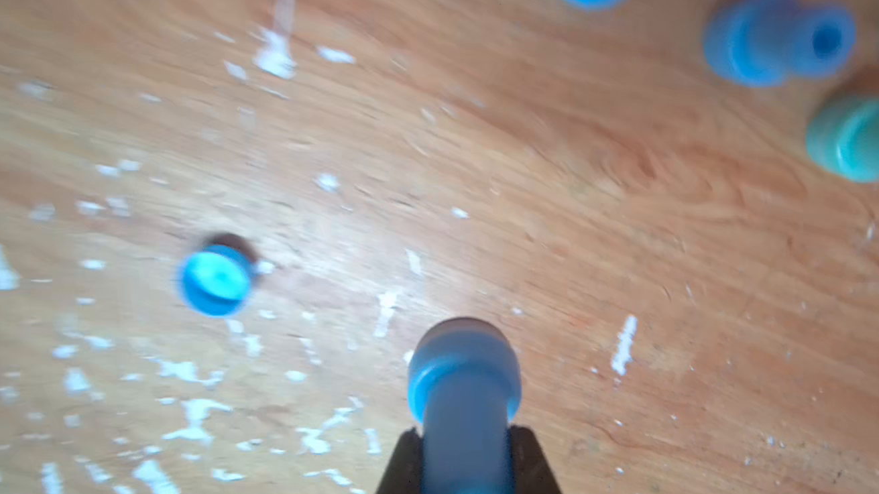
The blue cap at [215, 279]: how wide? Use a full sentence.

The width of the blue cap at [215, 279] is 0.027 m.

